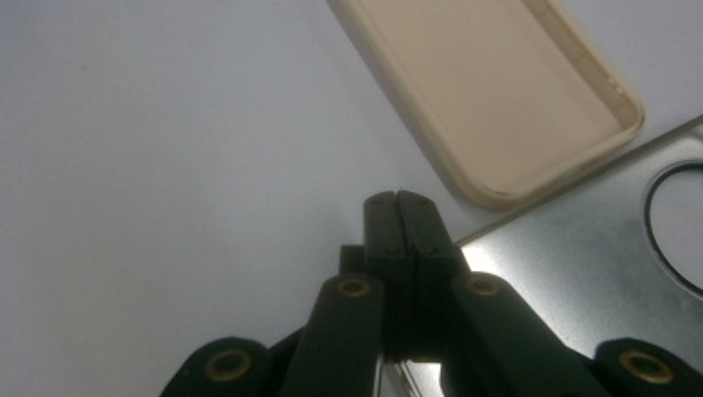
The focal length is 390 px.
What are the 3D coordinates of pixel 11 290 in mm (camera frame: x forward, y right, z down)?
(129, -110, 30)

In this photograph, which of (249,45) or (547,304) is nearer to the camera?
(547,304)

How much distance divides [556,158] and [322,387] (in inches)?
5.41

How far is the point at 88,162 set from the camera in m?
0.14

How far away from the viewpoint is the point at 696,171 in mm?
151

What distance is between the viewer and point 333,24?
0.549ft

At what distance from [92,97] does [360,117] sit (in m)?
0.10

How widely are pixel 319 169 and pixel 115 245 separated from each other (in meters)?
0.07

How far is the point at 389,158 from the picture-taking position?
0.15 m

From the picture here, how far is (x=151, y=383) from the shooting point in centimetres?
12.2

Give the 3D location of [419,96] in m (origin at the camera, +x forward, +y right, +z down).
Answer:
(0.154, 0.027, -0.041)

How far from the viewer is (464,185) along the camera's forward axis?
0.14m

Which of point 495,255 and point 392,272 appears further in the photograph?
point 495,255

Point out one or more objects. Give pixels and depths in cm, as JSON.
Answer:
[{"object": "grey case", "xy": [592, 243], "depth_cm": 14.0}]

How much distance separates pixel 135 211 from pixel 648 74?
8.45 inches

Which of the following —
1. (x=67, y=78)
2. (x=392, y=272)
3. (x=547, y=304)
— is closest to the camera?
(x=392, y=272)

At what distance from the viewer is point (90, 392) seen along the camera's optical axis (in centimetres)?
12.0

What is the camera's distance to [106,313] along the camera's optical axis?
12.8 centimetres
